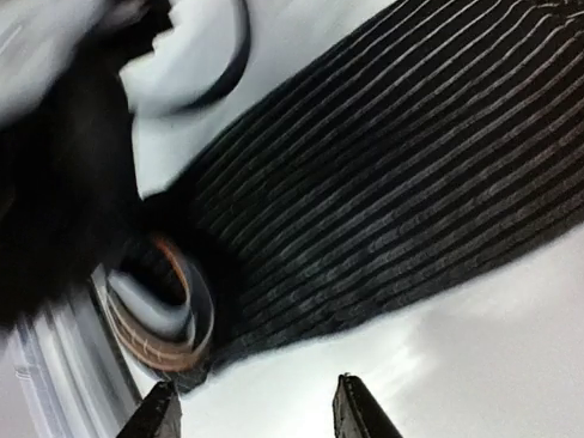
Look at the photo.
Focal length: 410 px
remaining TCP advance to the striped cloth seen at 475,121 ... 6.4 cm
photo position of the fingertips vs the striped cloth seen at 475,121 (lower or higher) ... lower
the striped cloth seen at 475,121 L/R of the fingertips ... right
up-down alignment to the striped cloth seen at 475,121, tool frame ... 5.3 cm up
